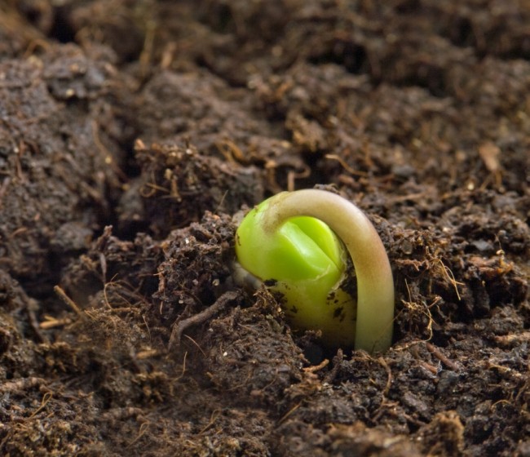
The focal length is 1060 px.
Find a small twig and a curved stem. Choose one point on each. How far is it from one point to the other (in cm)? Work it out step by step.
Small twig: at (200, 317), depth ≈ 13.4 cm
Curved stem: at (359, 253), depth ≈ 13.0 cm
Difference in the image plane ≈ 2.1 cm
Depth difference = 13.4 − 13.0 = 0.4 cm
Straight-line distance = √(difference in the image plane² + depth difference²) = √(2.1² + 0.4²) = 2.1 cm
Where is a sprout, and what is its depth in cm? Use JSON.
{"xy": [320, 266], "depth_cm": 13.3}
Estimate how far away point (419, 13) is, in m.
0.200
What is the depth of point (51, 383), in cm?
13.9
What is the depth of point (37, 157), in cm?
16.0
